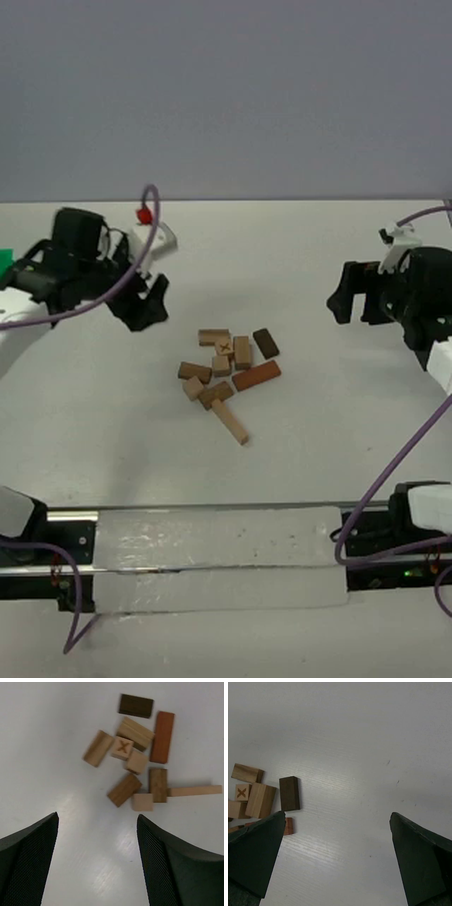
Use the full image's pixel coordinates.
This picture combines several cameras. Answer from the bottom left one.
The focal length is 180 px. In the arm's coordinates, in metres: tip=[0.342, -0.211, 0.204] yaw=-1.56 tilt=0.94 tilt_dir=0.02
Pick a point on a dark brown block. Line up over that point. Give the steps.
Dark brown block: at (136, 705)
Spot straight below the gripper: (102, 810)
Offset right in the picture ≈ 0.060 m
Offset up in the picture ≈ 0.192 m
Picture right, in the arm's axes = (cos(yaw), sin(yaw)) = (cos(-1.56), sin(-1.56)) = (0.011, -1.000)
Picture up, in the arm's axes = (-sin(yaw), cos(yaw)) = (1.000, 0.011)
Move = offset right · picture right + offset up · picture up = 0.060 · (0.011, -1.000) + 0.192 · (1.000, 0.011) = (0.193, -0.058) m
Target = tip + move = (0.342, -0.211) + (0.193, -0.058) = (0.535, -0.269) m
Length of the move = √(0.193² + (-0.058)²) = 0.202 m
Lined up before the move (within 0.02 m)? 0.202 ≥ 0.02, so no
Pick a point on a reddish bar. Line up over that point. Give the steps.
Reddish bar: at (162, 730)
Spot straight below the gripper: (102, 810)
Offset right in the picture ≈ 0.110 m
Offset up in the picture ≈ 0.147 m
Picture right, in the arm's axes = (cos(yaw), sin(yaw)) = (cos(-1.56), sin(-1.56)) = (0.011, -1.000)
Picture up, in the arm's axes = (-sin(yaw), cos(yaw)) = (1.000, 0.011)
Move = offset right · picture right + offset up · picture up = 0.110 · (0.011, -1.000) + 0.147 · (1.000, 0.011) = (0.148, -0.108) m
Target = tip + move = (0.342, -0.211) + (0.148, -0.108) = (0.490, -0.319) m
Length of the move = √(0.148² + (-0.108)²) = 0.183 m
Lined up before the move (within 0.02 m)? 0.183 ≥ 0.02, so no
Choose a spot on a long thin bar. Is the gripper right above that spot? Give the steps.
Long thin bar: at (195, 790)
Spot straight below the gripper: (102, 810)
Offset right in the picture ≈ 0.170 m
Offset up in the picture ≈ 0.037 m
Picture right, in the arm's axes = (cos(yaw), sin(yaw)) = (cos(-1.56), sin(-1.56)) = (0.011, -1.000)
Picture up, in the arm's axes = (-sin(yaw), cos(yaw)) = (1.000, 0.011)
Move = offset right · picture right + offset up · picture up = 0.170 · (0.011, -1.000) + 0.037 · (1.000, 0.011) = (0.039, -0.170) m
Target = tip + move = (0.342, -0.211) + (0.039, -0.170) = (0.381, -0.381) m
Length of the move = √(0.039² + (-0.170)²) = 0.174 m
Lined up (within 0.02 m)? 0.174 ≥ 0.02, so no
